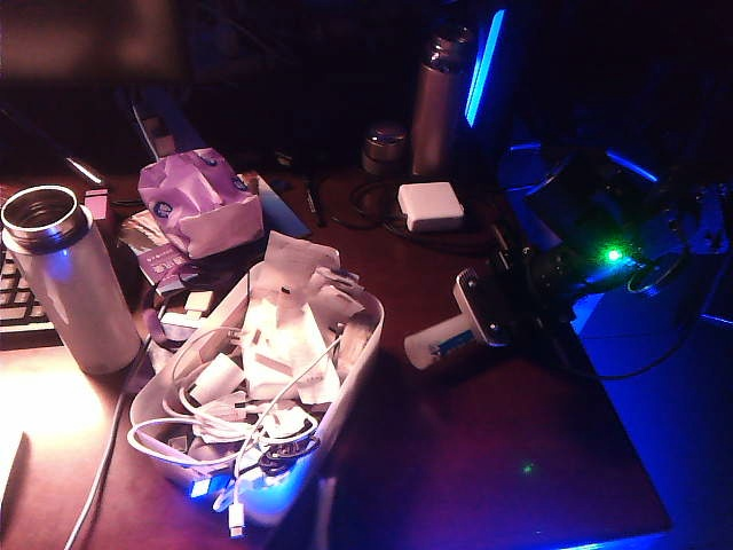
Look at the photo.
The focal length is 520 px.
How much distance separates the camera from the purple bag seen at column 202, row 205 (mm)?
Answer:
603
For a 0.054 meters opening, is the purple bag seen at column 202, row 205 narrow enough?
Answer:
no
